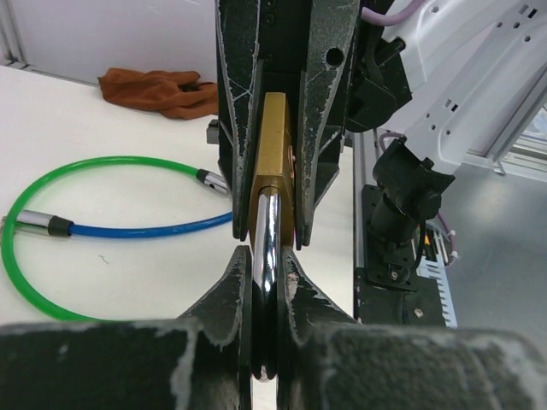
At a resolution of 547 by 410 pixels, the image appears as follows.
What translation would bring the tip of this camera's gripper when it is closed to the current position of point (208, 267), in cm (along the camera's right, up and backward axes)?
(-7.7, -5.8, -30.7)

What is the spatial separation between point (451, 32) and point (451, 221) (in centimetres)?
37.6

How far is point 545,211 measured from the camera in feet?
2.19

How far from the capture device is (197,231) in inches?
19.46

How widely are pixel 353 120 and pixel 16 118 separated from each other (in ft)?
1.90

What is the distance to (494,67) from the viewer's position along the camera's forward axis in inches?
14.81

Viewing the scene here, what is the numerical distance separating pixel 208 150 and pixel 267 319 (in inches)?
21.59

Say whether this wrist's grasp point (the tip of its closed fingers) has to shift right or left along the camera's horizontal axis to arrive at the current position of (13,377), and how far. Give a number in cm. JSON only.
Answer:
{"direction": "left", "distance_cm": 2.0}

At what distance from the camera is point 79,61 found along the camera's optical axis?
76.6 centimetres

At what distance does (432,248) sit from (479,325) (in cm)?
12.3

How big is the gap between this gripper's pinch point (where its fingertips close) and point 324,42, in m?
0.09

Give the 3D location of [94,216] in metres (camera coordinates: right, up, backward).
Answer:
(-0.235, -0.015, -0.481)

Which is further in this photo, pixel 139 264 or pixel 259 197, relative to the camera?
pixel 139 264

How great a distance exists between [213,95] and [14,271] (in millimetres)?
456

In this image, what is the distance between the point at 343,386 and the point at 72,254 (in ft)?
1.56

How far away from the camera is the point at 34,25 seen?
727mm

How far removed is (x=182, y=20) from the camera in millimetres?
683

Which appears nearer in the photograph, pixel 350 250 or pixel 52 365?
pixel 52 365

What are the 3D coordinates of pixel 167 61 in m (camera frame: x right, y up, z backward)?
(-0.214, 0.290, -0.740)

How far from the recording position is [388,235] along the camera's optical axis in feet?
1.68

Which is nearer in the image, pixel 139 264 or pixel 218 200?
pixel 139 264

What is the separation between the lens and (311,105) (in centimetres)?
15.3

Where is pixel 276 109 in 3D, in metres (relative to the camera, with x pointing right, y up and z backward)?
(0.001, 0.039, -0.151)

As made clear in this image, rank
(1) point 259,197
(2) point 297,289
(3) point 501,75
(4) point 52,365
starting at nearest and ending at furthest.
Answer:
1. (4) point 52,365
2. (2) point 297,289
3. (1) point 259,197
4. (3) point 501,75

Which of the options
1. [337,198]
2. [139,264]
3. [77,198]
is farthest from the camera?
[337,198]

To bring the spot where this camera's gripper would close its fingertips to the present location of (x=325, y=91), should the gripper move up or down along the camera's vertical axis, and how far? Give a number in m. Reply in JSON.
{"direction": "up", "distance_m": 0.067}

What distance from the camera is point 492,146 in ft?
2.46
